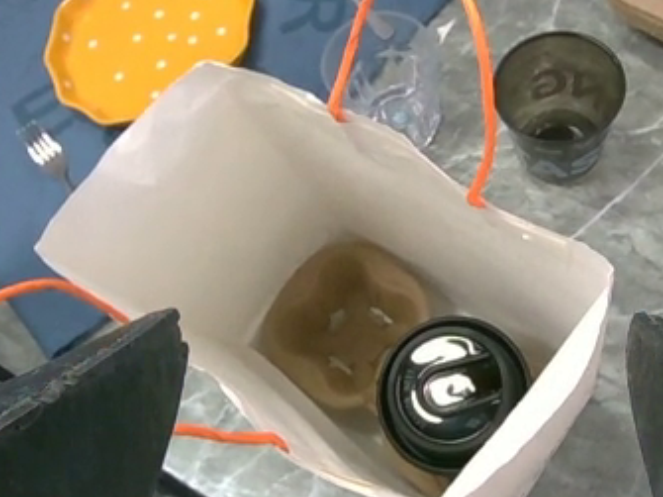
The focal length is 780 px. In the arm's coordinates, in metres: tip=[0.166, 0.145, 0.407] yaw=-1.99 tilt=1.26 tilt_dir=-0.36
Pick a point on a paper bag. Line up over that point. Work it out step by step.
Paper bag: at (240, 173)
Where the gripper would land: (490, 440)
Gap right in the picture: about -0.133 m
Gap up in the picture: about 0.144 m
Picture right, in the arm's axes = (cos(yaw), sin(yaw)) = (cos(-1.99), sin(-1.99)) = (-0.407, -0.913)
Picture up, in the arm's axes = (-sin(yaw), cos(yaw)) = (0.913, -0.407)
Move = gap right * picture right + gap up * picture up = -0.133 * (-0.407, -0.913) + 0.144 * (0.913, -0.407) = (0.186, 0.063) m
New position = tip + move = (0.166, 0.145) + (0.186, 0.063) = (0.352, 0.208) m
Length of the move = sqrt(0.186^2 + 0.063^2) = 0.196 m
Lined up to begin with (within 0.02 m)? 0.196 >= 0.02, so no
